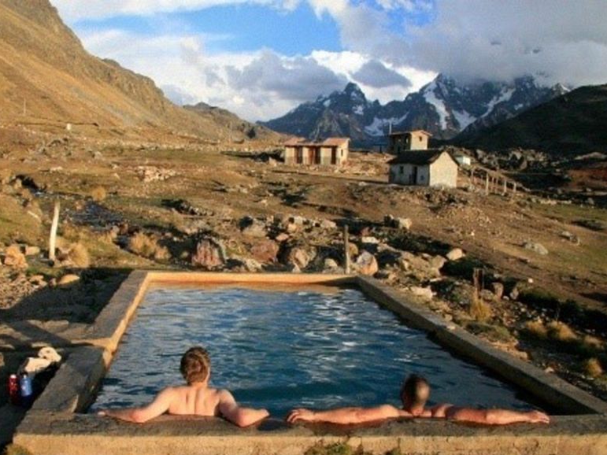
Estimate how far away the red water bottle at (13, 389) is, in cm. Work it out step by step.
Edges: (13, 373), (15, 405)
Physical size ≈ 27.3 cm
Size in the image = √((15 - 13)² + (405 - 373)²) = 32 px
Focal length ≈ 690 px
Distance = focal length · physical size / size in the image = 690 · 27.3 / 32 = 588.7 cm
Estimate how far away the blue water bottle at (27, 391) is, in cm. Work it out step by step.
Edges: (24, 371), (26, 407)
Physical size ≈ 30.5 cm
Size in the image = √((26 - 24)² + (407 - 371)²) = 36 px
Distance = focal length · physical size / size in the image = 690 · 30.5 / 36 = 584.6 cm
